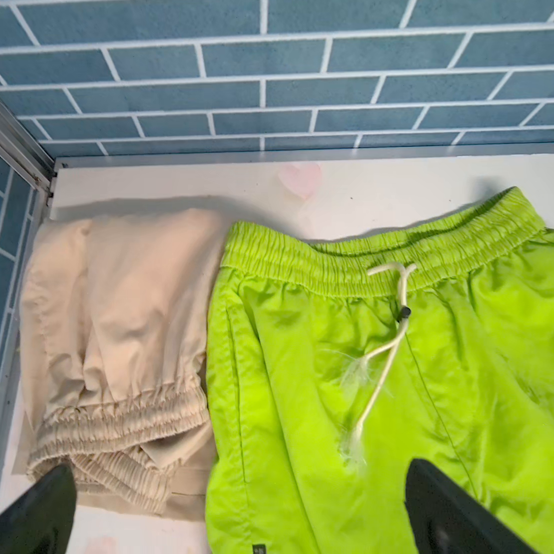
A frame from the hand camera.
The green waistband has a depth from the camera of 38.0 cm.
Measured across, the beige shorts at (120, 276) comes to 18.6 cm.
